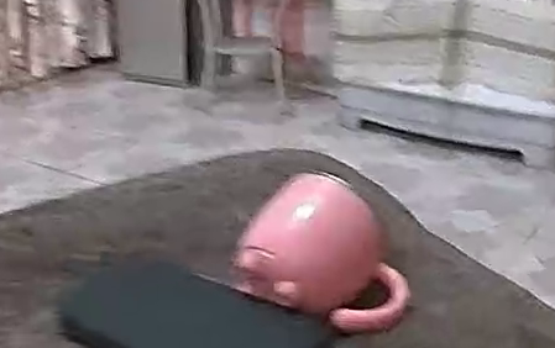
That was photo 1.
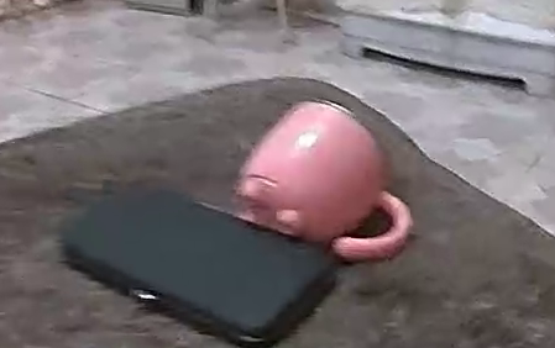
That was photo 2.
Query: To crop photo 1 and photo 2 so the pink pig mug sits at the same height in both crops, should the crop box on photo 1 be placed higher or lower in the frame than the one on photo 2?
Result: lower
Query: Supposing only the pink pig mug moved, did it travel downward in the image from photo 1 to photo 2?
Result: no
